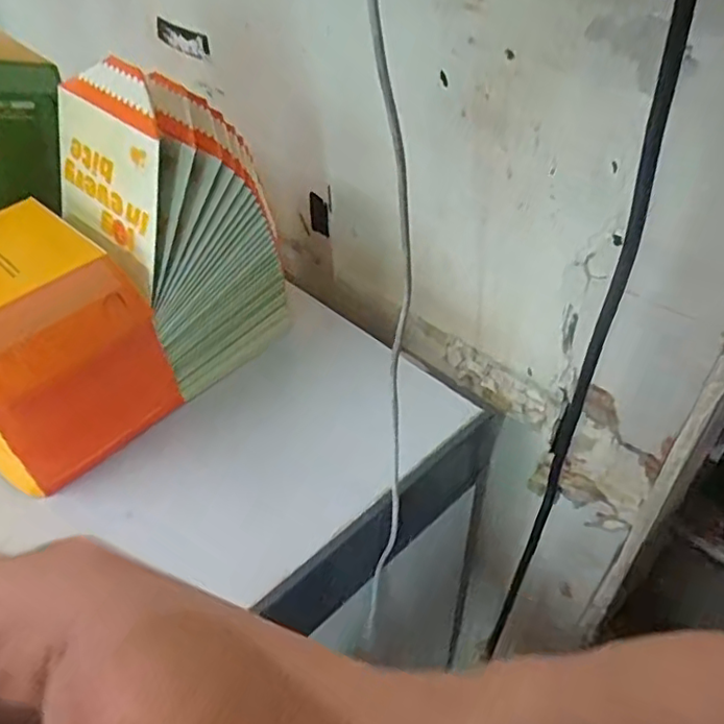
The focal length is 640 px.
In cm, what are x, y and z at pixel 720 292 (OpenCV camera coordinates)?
(18.1, -3.5, 32.4)

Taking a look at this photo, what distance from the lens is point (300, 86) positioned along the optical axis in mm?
484

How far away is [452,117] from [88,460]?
1.041 feet

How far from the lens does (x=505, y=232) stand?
41.0cm

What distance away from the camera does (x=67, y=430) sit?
15.46 inches

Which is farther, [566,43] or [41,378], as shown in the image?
[41,378]

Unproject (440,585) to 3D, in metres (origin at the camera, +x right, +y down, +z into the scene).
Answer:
(0.063, 0.180, 0.516)

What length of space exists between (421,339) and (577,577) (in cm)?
23.6

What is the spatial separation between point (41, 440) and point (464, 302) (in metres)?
0.297

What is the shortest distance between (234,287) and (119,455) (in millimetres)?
140

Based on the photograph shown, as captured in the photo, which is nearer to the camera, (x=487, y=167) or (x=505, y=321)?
(x=487, y=167)

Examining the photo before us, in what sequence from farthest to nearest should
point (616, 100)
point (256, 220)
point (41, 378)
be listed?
point (256, 220) > point (41, 378) > point (616, 100)

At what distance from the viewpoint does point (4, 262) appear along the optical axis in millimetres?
364

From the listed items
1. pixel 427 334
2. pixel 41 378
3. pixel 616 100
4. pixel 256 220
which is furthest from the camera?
pixel 427 334

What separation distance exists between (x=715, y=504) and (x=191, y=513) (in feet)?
1.461

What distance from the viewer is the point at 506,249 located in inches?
16.50

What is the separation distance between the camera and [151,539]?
436 mm

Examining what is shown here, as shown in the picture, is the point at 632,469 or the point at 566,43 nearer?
the point at 566,43

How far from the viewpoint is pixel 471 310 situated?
18.77 inches

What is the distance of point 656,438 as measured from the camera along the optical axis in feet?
1.317

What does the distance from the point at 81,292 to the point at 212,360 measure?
113 millimetres

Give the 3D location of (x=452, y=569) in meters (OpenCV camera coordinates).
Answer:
(0.073, 0.168, 0.520)

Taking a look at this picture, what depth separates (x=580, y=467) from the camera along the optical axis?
479mm
